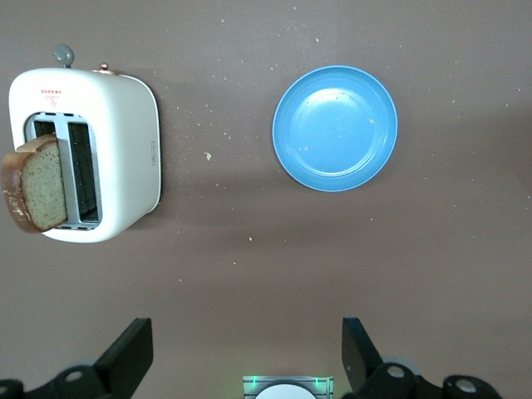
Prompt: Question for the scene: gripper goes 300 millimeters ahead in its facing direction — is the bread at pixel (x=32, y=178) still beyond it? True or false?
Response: False.

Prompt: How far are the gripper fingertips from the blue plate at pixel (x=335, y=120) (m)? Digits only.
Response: 0.427

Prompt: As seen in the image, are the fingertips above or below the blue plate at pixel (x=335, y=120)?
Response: Below.

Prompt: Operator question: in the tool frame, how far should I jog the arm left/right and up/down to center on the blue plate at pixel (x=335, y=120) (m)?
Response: 0.118 to the right, then 0.165 up

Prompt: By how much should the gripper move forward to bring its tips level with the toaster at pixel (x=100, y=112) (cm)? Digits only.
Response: 23.3

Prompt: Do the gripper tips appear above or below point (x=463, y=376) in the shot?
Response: Above.

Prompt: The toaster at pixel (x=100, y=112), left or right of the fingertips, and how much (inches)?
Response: 7.5 to the left

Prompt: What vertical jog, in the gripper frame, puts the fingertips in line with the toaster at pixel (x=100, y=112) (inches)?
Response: 5.9 up

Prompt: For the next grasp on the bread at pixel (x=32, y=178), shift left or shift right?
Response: left

